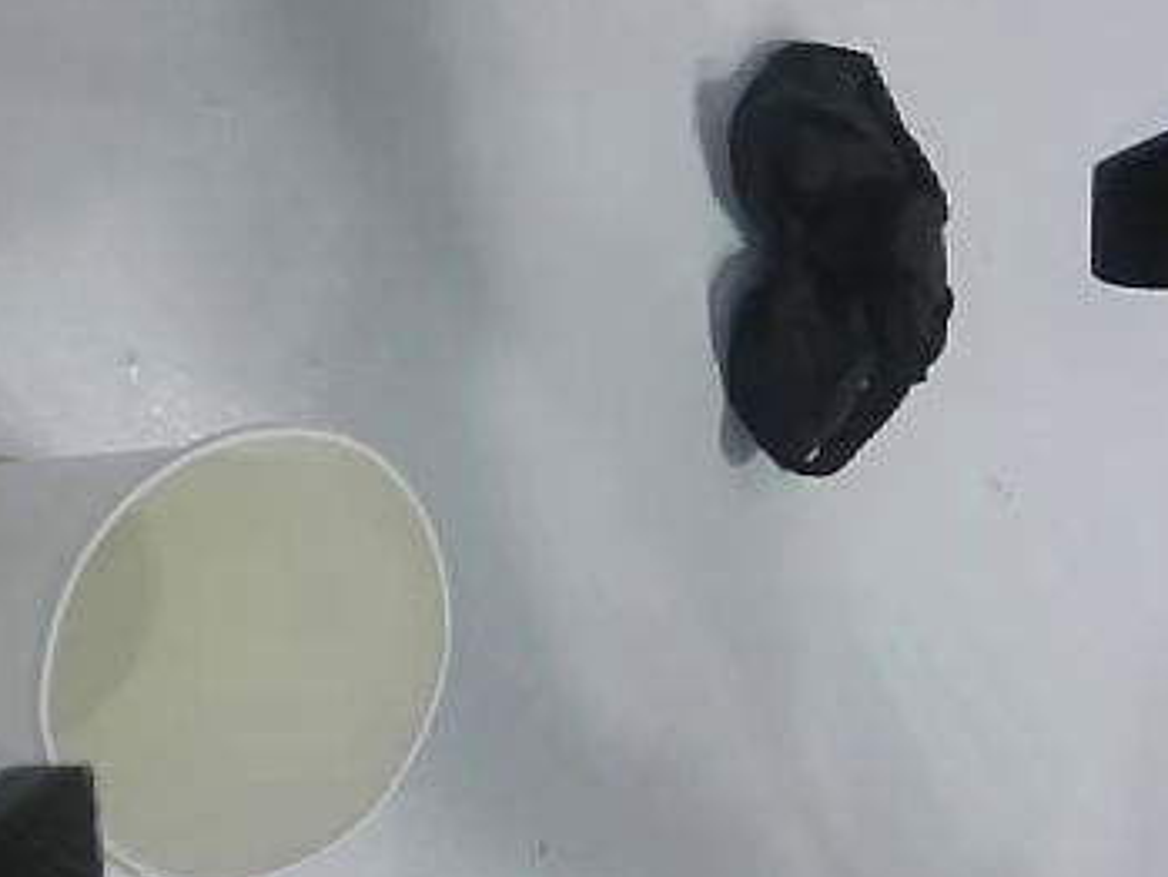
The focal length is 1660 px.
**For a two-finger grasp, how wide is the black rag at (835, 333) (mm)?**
About 54 millimeters across.

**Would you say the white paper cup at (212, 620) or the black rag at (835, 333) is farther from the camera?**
The black rag, I'd say.

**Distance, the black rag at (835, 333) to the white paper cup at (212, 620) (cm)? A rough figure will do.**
19 centimeters

